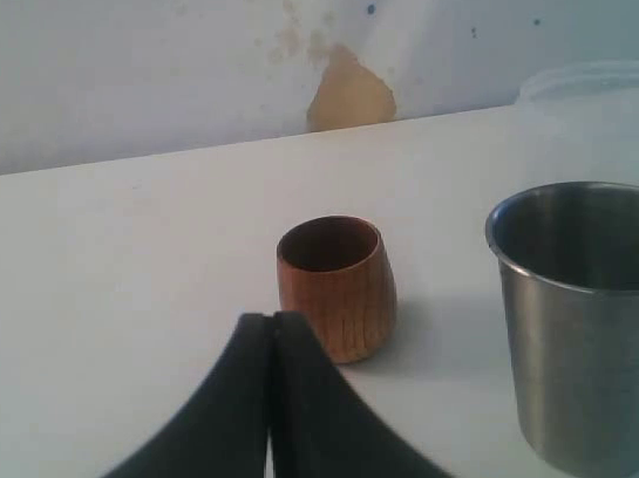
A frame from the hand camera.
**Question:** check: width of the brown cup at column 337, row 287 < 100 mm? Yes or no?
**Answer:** yes

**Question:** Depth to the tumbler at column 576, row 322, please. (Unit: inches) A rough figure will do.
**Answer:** 9 in

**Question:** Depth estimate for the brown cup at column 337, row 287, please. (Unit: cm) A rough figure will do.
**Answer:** 32 cm

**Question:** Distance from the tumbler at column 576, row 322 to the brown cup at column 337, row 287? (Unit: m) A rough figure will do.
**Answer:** 0.13 m

